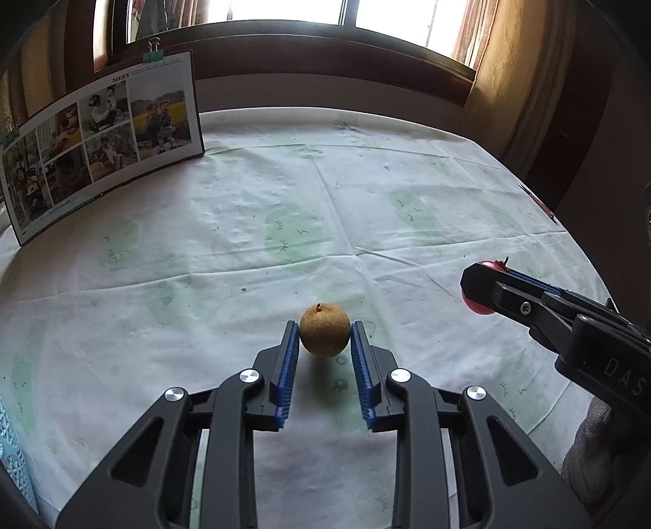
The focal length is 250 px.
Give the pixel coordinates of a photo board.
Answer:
(101, 138)

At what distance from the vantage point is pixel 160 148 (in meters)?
0.22

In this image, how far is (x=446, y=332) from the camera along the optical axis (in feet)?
0.49

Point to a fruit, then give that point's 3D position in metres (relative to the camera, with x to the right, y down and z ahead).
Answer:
(324, 336), at (0.001, 0.033, 0.116)

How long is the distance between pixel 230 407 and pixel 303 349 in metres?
0.07

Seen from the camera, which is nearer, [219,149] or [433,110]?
[219,149]

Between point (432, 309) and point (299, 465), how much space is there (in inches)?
5.06

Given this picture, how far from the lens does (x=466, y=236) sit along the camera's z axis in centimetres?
22.0

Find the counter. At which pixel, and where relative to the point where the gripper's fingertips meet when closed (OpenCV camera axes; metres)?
(284, 212), offset (-0.032, -0.081, 0.073)

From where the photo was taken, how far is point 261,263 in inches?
6.59

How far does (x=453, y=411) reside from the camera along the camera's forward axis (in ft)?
0.20

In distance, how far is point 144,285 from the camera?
14.1cm

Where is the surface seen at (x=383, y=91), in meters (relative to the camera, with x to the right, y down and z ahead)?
(0.178, -0.513, 0.586)

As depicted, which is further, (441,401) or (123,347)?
(123,347)

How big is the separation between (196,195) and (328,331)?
0.18 metres

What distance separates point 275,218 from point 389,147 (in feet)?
0.78

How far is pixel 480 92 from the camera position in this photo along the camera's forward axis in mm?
573

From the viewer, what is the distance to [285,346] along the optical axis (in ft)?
0.32

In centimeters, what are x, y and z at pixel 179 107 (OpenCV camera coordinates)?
(-16.6, -18.6, 21.2)

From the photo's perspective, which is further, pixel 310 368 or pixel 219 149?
pixel 219 149
